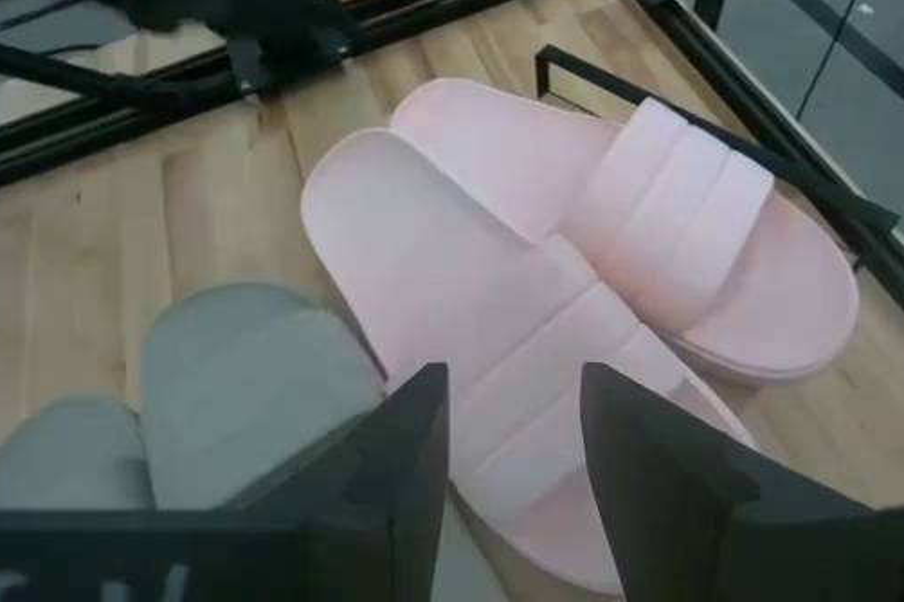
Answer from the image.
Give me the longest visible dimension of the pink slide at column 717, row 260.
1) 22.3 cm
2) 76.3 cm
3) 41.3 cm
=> 1) 22.3 cm
